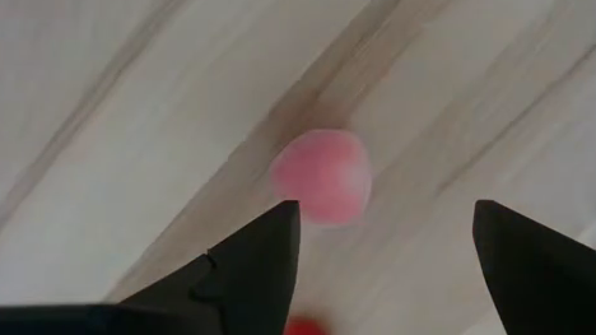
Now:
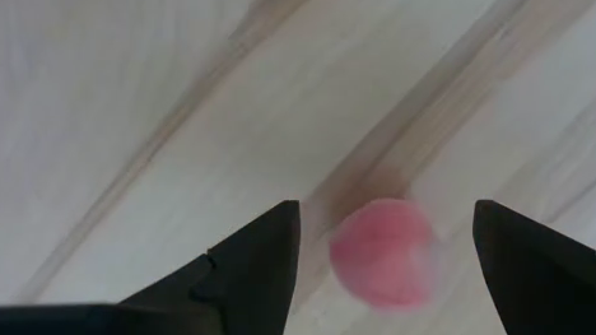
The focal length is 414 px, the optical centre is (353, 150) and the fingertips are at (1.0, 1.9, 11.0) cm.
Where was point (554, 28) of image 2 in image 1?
out of view
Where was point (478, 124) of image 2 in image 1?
[407, 61]
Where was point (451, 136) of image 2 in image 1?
[384, 72]
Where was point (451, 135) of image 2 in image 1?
[384, 71]
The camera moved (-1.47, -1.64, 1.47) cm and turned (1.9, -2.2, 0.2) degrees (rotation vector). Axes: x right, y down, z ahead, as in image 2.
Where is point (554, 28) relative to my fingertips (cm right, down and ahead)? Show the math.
Same point in image 1: out of view, so can't triangulate
Depth ≈ 11.7 cm
Right of the camera = (x - centre x) · depth / focal length = (554 - 353) · 11.7 / 414 = 5.7 cm
Down from the camera = (y - centre y) · depth / focal length = (28 - 150) · 11.7 / 414 = -3.4 cm
From the fingertips = (right, down, depth) - fingertips = (5.7, -3.4, 11.7) - (1.0, 1.9, 11.0) = (4.7, -5.3, 0.7) cm
Between the fingers? no
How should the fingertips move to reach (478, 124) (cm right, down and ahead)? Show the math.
Same point in image 1: (407, 61)
Lens distortion: small
With the camera's turn undone = (407, 61) rotated by (-1.9, 2.2, -0.2) degrees = (423, 75)
Shift in x = 423 - 478 = -55 px
Pixels from centre = 423 - 353 = 70 px
Depth = (focal length · move right - pixels from centre · move ahead) / shift = (414 · (-1.47) - 70 · 1.47) / (-55) = (-608.58 - 102.9) / (-55) = -711.48 / (-55) = 12.9 cm
Right of the camera = (x - centre x) · depth / focal length = (478 - 353) · 12.9 / 414 = 3.9 cm
Down from the camera = (y - centre y) · depth / focal length = (124 - 150) · 12.9 / 414 = -0.8 cm
From the fingertips = (right, down, depth) - fingertips = (3.9, -0.8, 12.9) - (1.0, 1.9, 11.0) = (2.9, -2.7, 1.9) cm
Between the fingers? no
